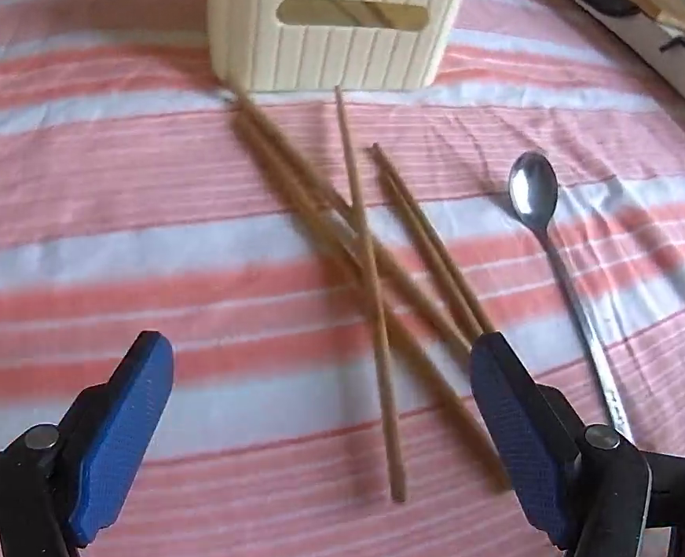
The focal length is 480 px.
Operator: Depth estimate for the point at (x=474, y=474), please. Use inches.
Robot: Looks like 6.9 inches.
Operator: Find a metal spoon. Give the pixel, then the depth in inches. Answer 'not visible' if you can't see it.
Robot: (x=543, y=227), 10.3 inches
